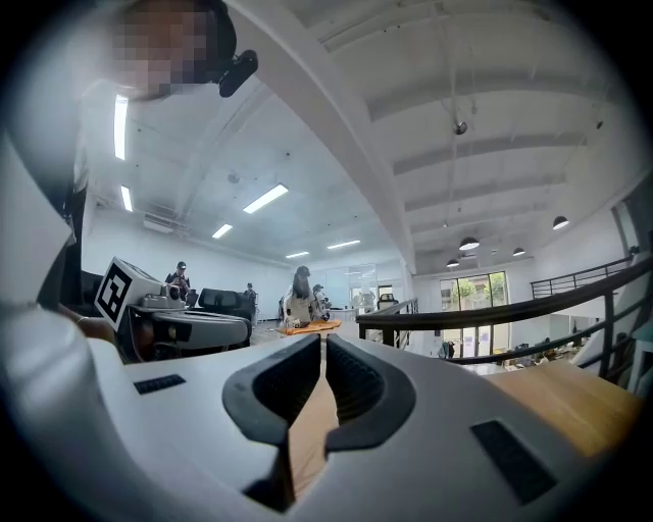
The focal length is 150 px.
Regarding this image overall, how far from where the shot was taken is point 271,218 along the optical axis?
5.13 metres

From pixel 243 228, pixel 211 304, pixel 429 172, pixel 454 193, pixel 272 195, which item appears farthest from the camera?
pixel 243 228

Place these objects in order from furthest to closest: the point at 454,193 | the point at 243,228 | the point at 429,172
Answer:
1. the point at 243,228
2. the point at 454,193
3. the point at 429,172

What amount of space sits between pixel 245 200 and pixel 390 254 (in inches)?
216.68

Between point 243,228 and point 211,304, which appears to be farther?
point 243,228

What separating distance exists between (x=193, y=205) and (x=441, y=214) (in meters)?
7.97

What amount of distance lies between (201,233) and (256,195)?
312.0 cm

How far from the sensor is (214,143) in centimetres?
198.6

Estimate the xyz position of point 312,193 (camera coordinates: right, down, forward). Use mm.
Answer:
(-366, -1753, 3953)

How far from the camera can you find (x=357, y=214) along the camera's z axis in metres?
5.04

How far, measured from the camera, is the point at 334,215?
5.10 metres

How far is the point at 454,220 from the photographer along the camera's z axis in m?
4.61

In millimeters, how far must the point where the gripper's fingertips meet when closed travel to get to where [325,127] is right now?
1229

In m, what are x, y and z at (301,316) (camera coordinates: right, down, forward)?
(-0.333, 0.786, 1.974)

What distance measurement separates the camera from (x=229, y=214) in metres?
4.58

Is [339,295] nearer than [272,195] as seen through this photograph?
No

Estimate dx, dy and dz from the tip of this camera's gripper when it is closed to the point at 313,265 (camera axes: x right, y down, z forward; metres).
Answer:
(-0.576, 0.294, 6.983)

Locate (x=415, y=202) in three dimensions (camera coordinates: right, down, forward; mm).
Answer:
(2715, -1696, 4140)

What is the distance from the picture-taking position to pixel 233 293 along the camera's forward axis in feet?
4.08

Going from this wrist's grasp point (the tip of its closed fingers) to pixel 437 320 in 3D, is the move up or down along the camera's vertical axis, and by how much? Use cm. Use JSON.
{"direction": "down", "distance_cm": 25.5}

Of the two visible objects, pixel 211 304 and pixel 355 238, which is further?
pixel 355 238

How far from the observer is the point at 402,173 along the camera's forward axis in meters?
3.04

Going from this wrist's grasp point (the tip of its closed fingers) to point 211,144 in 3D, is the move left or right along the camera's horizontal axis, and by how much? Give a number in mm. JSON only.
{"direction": "left", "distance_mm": 2039}

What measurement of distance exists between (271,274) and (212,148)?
5781mm

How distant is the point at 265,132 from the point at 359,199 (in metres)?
2.95

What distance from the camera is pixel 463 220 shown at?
4.50 meters

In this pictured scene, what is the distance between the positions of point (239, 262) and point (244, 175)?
13.197ft
